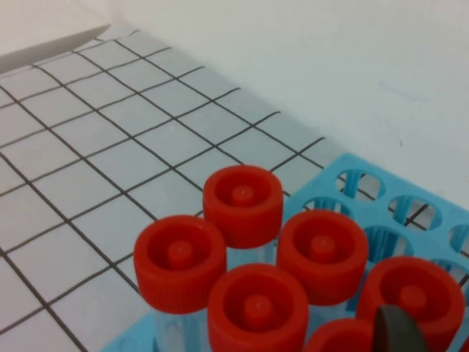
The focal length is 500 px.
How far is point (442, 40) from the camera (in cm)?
28.0
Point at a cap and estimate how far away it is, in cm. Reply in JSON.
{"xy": [258, 307], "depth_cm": 13.6}
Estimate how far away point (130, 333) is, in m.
0.193
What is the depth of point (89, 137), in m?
0.366
